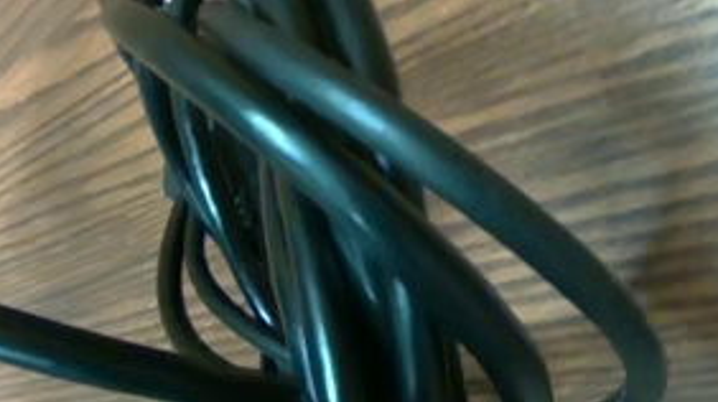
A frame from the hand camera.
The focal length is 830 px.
Identify whichever of point (31, 92) and point (431, 357) lies farther from the camera. Answer: point (31, 92)
Estimate the distance from the camera to point (329, 365). Give it in centimetres. Roughly is fine. Answer: 7
Between point (365, 273) and point (581, 372), which is nearer the lens? Answer: point (365, 273)
What distance is point (98, 113) from the camera at in centimetres? Roughly is fine. Answer: 24
How far from the camera would you say point (296, 77) is in centimetres? Roughly is fine. Answer: 7
